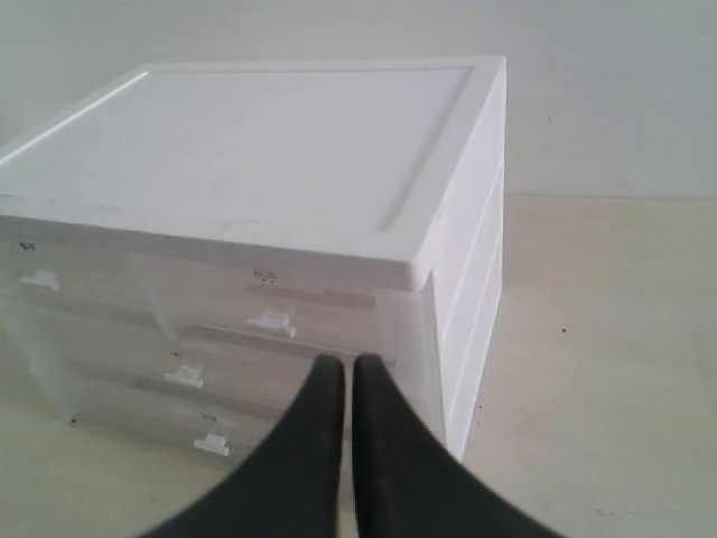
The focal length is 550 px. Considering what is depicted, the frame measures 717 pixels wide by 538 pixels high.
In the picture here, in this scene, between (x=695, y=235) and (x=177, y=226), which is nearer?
(x=177, y=226)

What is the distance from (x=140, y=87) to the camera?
1.626 feet

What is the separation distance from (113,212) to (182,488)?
23.2cm

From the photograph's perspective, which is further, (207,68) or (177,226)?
(207,68)

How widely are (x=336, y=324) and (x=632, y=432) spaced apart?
0.256 meters

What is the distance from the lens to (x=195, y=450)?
1.470ft

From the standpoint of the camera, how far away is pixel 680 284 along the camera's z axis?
20.36 inches

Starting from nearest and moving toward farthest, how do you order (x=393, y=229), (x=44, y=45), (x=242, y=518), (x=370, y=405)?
(x=242, y=518) → (x=370, y=405) → (x=393, y=229) → (x=44, y=45)

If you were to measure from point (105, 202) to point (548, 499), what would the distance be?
13.45 inches

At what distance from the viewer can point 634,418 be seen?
1.357ft

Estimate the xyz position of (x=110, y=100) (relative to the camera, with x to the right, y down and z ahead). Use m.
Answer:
(-0.212, -0.123, 0.479)

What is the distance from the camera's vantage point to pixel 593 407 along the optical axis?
0.427 metres

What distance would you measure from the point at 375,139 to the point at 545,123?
13.31 inches

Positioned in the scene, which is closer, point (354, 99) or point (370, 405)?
point (370, 405)

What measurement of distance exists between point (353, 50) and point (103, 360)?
408 millimetres

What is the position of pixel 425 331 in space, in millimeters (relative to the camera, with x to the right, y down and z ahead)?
(34, 44, 274)

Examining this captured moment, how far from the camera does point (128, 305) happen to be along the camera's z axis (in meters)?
0.353

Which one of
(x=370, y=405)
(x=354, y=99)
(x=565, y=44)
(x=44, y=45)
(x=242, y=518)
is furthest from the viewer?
(x=44, y=45)

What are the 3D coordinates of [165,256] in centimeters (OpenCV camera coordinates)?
(-10.1, 0.7, 29.3)

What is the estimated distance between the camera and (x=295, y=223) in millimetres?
280

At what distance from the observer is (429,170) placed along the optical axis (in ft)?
0.974

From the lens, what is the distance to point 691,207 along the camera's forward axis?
60.5 cm

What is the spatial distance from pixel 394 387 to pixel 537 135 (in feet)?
1.881
